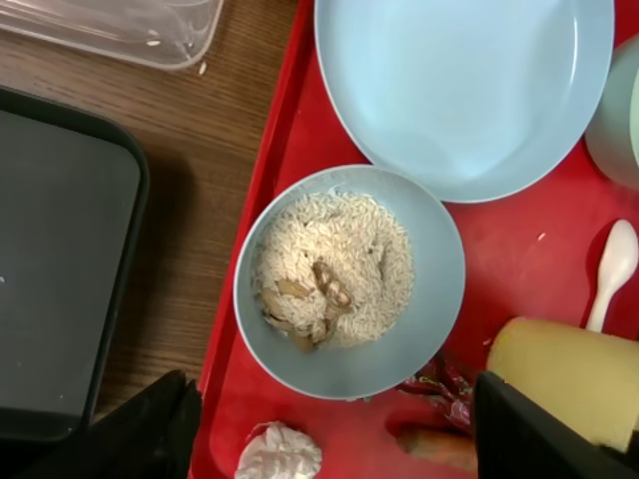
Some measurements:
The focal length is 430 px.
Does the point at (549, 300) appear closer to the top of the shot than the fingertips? Yes.
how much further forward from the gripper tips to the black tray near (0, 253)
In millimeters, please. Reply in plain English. The forward offset of the black tray near (0, 253) from the gripper's fingertips along the gripper's pointing direction is 114 mm.
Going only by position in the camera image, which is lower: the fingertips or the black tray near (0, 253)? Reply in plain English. In the camera image, the fingertips appear lower than the black tray near (0, 253).
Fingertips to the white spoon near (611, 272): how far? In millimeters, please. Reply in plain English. Distance from the claw tips to the white spoon near (611, 272) is estimated at 295 mm.
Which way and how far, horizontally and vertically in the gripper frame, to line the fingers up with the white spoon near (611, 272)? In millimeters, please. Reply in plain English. To center the white spoon near (611, 272) on the tool axis, the gripper moves 201 mm right and 85 mm down.
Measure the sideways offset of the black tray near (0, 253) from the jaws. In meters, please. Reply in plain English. The lateral move that lines the hand up with the black tray near (0, 253) is 0.163 m left.
